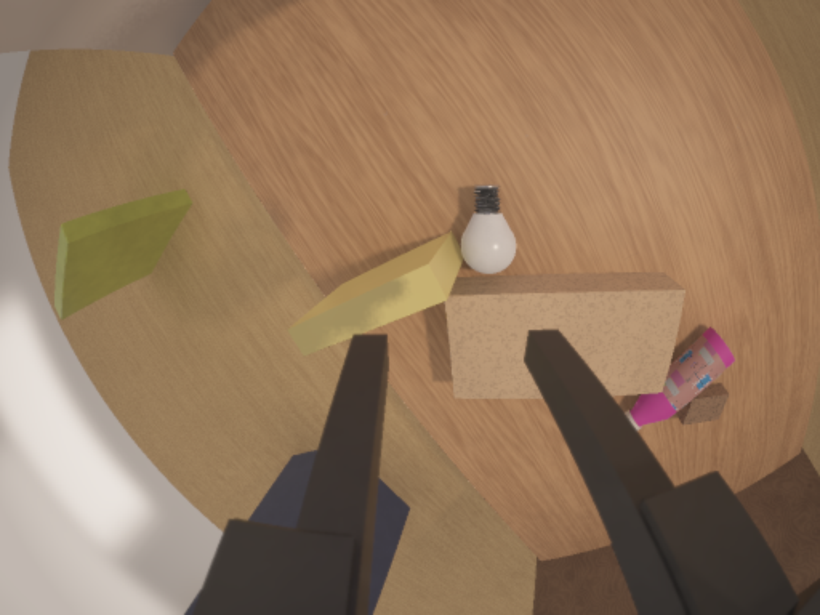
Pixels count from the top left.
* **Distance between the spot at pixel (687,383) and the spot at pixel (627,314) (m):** 0.14
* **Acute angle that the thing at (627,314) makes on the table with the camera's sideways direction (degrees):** 8
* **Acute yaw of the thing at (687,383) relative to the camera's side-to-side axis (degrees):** 54
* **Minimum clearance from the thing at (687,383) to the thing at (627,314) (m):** 0.01
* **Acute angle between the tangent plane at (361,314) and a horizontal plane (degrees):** 0
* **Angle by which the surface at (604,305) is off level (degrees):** 0
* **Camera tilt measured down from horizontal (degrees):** 61
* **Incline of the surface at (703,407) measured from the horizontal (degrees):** 1
